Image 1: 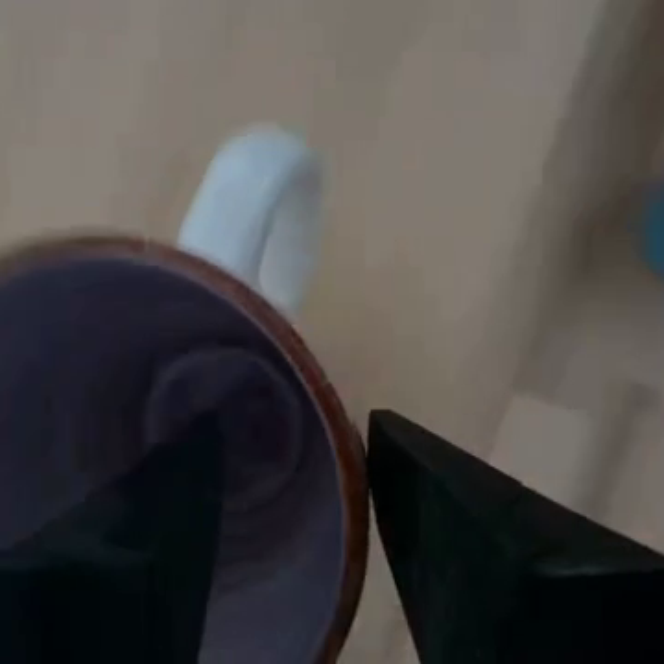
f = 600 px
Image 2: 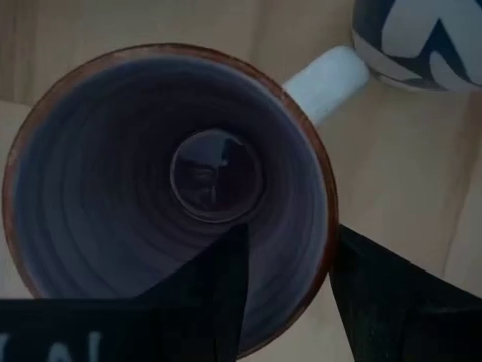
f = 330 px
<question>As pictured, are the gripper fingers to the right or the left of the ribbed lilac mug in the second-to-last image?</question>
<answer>right</answer>
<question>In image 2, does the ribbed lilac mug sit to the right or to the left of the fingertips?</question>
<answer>left</answer>
